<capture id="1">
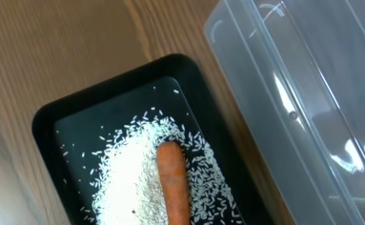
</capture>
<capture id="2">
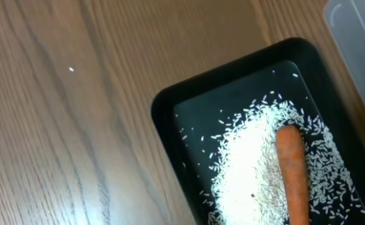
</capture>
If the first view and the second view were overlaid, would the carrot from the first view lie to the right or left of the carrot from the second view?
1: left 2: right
1
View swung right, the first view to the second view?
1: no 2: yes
1
